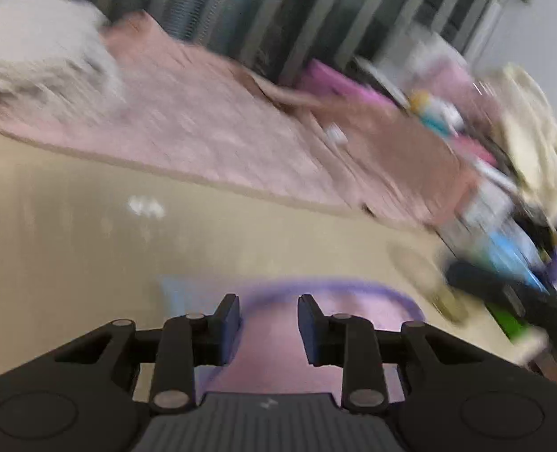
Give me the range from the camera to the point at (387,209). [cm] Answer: 51.0 centimeters
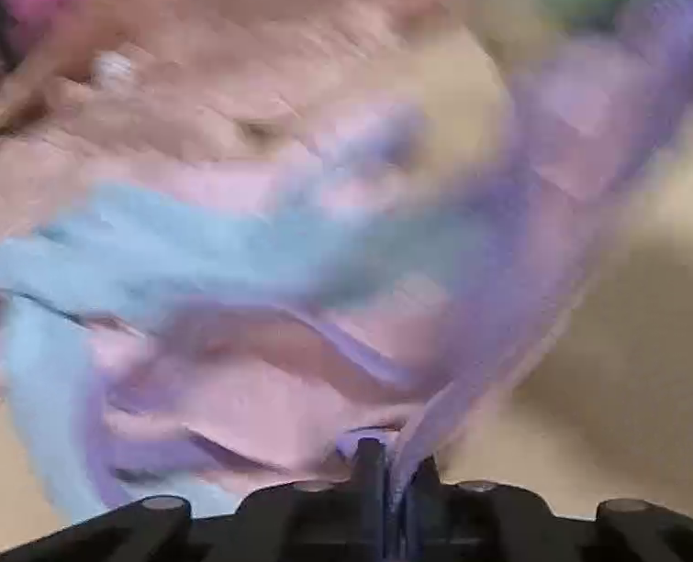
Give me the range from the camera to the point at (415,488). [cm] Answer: 11.4 centimeters
